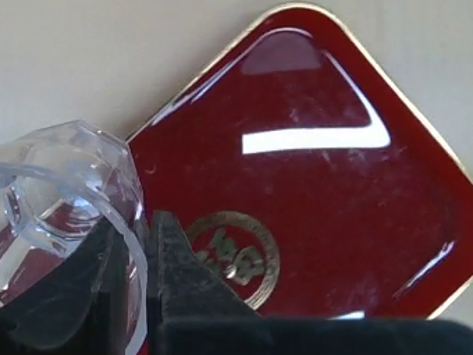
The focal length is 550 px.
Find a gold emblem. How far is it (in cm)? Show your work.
Pixel: (246, 265)
Endpoints: (202, 217), (276, 283)
Size in the image = sqrt((276 - 202)^2 + (283 - 217)^2) = 99 px
Real size ≈ 5.0 cm
Depth = focal length * real size / size in the image = 550 * 5.0 / 99 = 27.8 cm
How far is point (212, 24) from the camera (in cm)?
26.9
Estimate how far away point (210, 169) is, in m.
0.27
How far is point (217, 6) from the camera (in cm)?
26.9
